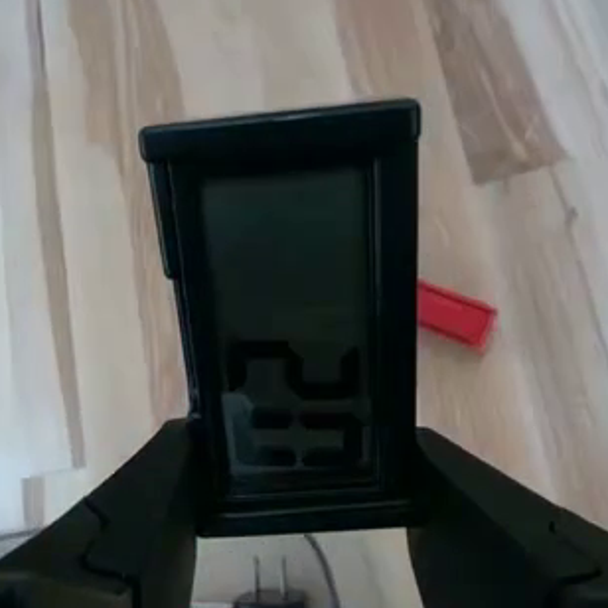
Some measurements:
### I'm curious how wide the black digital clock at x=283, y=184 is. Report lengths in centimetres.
Around 3.5 centimetres.

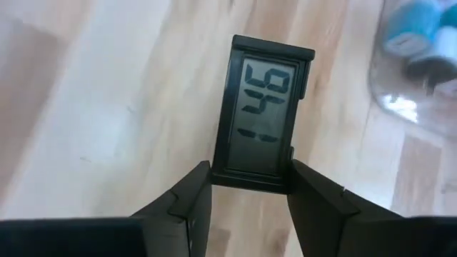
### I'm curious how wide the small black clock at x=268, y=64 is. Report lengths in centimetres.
Around 3.1 centimetres.

